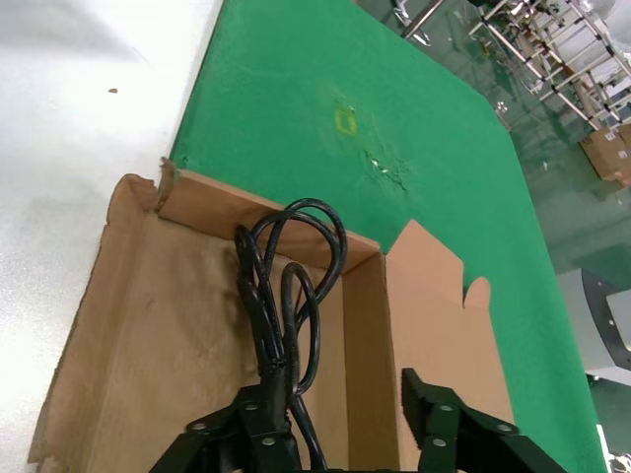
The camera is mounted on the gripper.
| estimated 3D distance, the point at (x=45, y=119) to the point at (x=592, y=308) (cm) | 225 |
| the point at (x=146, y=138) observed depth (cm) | 31 |
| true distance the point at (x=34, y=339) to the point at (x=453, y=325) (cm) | 36 |
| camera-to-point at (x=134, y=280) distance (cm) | 25 |
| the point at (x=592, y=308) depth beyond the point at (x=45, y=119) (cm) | 159 |
